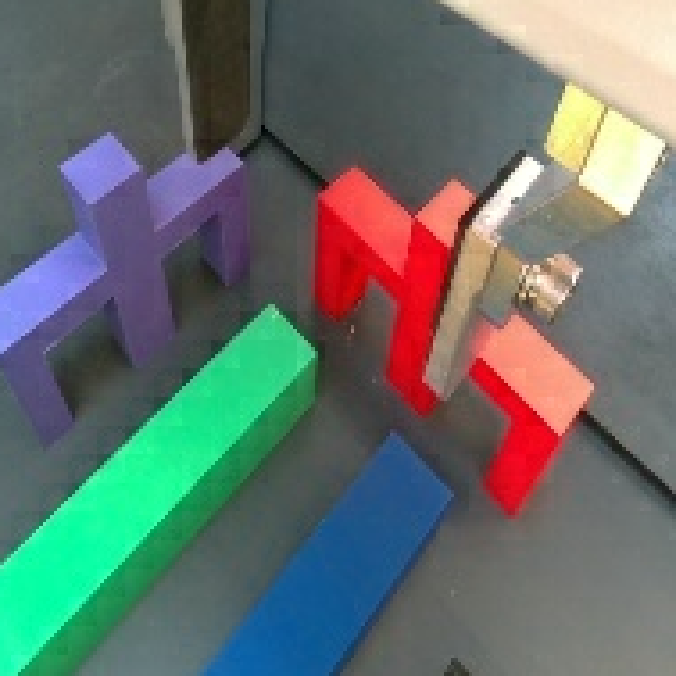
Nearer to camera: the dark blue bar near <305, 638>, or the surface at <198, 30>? Going with the surface at <198, 30>.
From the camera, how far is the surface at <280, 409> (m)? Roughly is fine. I'd say 0.30 m.
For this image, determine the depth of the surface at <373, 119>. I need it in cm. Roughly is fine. I'd estimate 38 cm.
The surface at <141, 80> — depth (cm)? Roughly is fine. The depth is 38 cm.
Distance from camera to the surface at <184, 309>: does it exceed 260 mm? Yep
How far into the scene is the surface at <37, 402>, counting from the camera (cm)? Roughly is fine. The surface at <37, 402> sits about 28 cm away.
